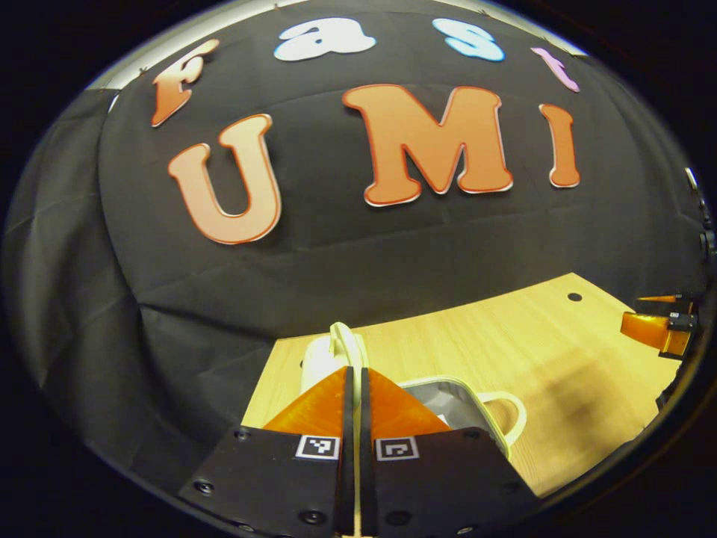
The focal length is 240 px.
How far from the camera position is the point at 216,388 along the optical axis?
0.687 m

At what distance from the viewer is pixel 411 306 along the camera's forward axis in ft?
2.283

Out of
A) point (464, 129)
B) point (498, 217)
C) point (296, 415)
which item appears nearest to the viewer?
point (296, 415)

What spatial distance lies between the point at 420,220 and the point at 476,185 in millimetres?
177

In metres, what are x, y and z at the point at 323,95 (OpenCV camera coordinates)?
(-0.079, -0.441, 0.395)

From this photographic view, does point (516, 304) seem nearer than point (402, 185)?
No

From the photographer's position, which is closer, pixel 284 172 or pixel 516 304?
pixel 284 172

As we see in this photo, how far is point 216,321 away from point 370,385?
0.800 metres

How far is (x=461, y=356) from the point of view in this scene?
539 mm

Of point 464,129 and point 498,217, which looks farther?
point 498,217

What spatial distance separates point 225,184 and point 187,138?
213mm

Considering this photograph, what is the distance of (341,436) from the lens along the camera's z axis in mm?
72

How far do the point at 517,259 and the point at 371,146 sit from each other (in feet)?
1.827

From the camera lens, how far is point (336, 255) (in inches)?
23.66

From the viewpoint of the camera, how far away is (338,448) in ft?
0.195

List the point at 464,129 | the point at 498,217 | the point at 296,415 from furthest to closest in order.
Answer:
the point at 498,217 → the point at 464,129 → the point at 296,415

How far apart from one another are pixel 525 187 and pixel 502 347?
1.621 ft

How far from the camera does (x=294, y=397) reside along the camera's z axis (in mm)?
523

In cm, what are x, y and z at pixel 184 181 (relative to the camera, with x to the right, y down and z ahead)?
(-46.4, -26.8, 47.1)

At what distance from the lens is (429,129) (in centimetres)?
43.5

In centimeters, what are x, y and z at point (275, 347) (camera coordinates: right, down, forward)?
(-29.3, 31.7, 77.0)

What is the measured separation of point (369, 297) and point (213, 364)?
0.649 metres

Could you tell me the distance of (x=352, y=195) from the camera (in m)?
0.521
